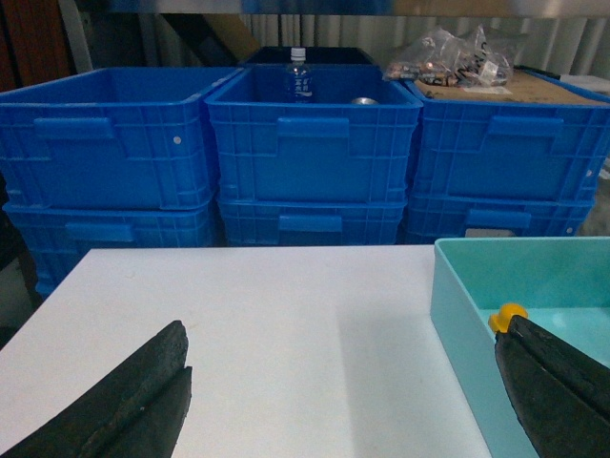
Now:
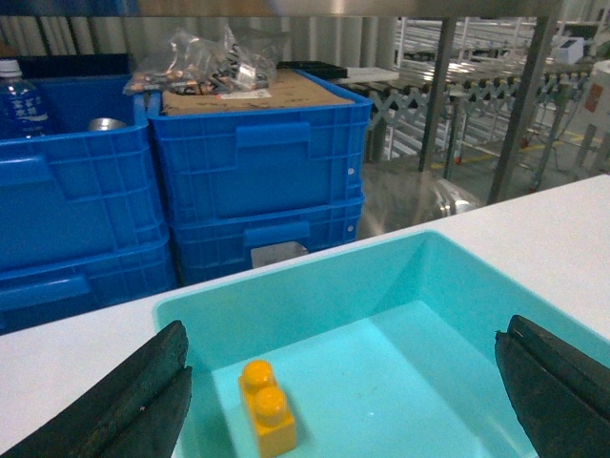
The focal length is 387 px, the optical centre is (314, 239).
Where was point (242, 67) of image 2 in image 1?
[487, 64]
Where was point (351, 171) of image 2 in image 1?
[589, 173]
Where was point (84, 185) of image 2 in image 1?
[365, 146]
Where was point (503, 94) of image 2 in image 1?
out of view
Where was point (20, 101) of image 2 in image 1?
[300, 80]
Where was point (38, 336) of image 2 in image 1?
[308, 254]
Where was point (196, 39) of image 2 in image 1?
[452, 36]
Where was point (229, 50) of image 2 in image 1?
[478, 47]
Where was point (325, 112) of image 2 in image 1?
[581, 111]
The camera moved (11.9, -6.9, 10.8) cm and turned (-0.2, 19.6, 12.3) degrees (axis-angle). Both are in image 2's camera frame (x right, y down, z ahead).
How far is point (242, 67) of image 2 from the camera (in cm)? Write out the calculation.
In image 1: (487, 64)
Lens distortion: small
Without the rotation = (487, 64) rotated by (0.2, -19.6, -12.3) degrees = (308, 58)
Parallax in x = 308 - 242 = 66 px
Pixels from centre = 308 - 314 = -6 px
Depth = (focal length · move right - pixels from centre · move ahead) / parallax = (387 · 11.9 - (-6) · 10.8) / 66 = (4605.3 - (-64.8)) / 66 = 4670.1 / 66 = 70.8 cm
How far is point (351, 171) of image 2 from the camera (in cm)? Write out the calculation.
In image 1: (589, 173)
Lens distortion: small
Without the rotation = (589, 173) rotated by (0.2, -19.6, -12.3) degrees = (408, 146)
Parallax in x = 408 - 351 = 57 px
Pixels from centre = 408 - 314 = 94 px
Depth = (focal length · move right - pixels from centre · move ahead) / parallax = (387 · 11.9 - 94 · 10.8) / 57 = (4605.3 - 1015.2) / 57 = 3590.1 / 57 = 63.0 cm
